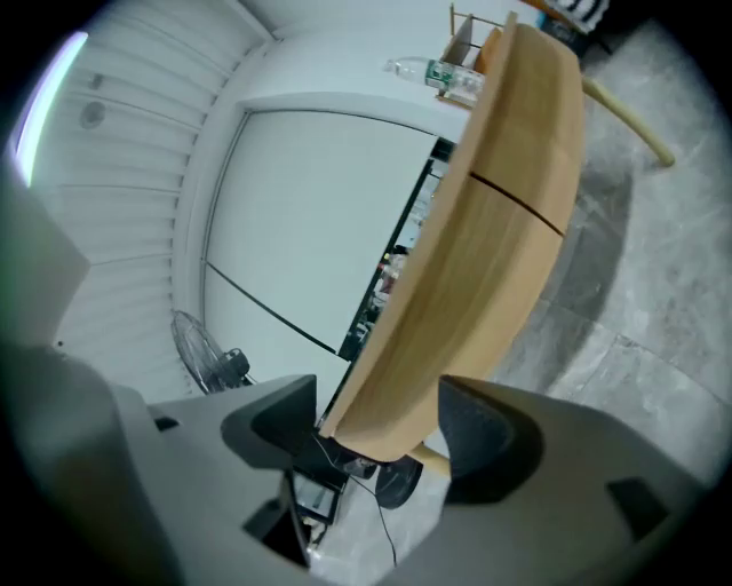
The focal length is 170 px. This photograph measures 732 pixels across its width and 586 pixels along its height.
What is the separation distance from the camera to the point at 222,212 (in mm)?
1376

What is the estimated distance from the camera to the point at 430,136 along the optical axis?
2.852 feet

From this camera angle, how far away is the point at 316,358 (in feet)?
4.643

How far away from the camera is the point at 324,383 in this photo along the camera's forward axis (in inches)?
57.60

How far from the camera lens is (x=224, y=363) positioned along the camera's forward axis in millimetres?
698

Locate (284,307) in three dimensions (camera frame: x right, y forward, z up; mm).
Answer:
(-736, 1383, -130)

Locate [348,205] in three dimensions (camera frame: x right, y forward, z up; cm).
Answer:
(-15.0, 108.8, 58.3)

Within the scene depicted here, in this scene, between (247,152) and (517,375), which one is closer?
(517,375)

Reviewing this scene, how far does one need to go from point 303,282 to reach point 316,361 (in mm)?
697

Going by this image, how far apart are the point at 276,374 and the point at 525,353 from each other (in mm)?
2035

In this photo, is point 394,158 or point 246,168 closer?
point 394,158

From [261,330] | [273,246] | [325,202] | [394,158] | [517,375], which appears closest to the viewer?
[517,375]

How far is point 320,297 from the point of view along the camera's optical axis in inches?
50.16

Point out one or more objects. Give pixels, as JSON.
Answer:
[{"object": "drawer", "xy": [440, 326]}]

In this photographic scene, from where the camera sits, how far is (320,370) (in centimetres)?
143.3

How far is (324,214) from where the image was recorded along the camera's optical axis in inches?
44.83

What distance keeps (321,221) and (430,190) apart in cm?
80.2

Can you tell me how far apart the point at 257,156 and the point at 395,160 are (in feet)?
4.134
